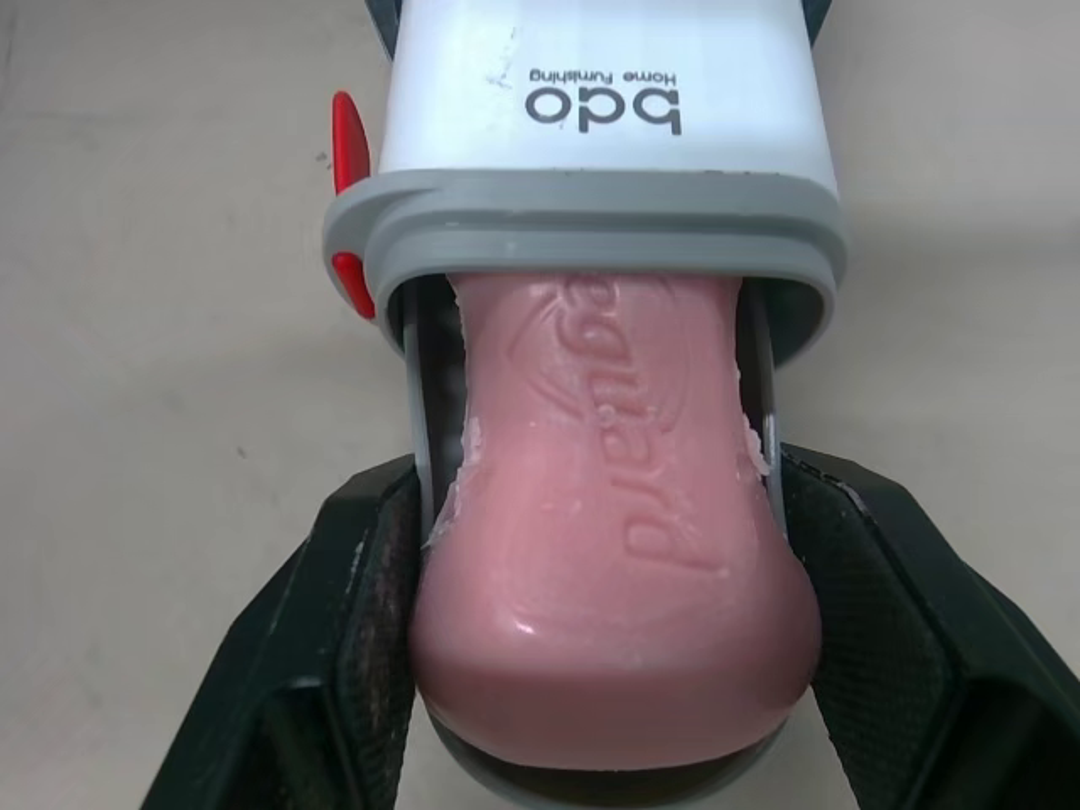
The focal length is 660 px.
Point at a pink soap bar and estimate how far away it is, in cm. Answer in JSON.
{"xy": [616, 616], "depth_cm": 6.8}
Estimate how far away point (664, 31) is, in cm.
9.1
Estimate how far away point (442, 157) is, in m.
0.083
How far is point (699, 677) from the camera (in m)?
0.067
